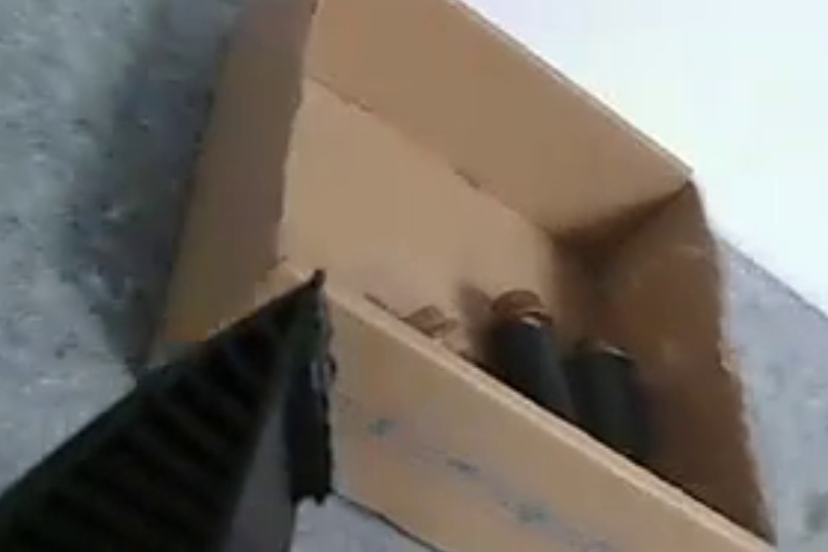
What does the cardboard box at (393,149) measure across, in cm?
17 cm

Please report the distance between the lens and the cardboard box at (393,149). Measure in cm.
42 cm

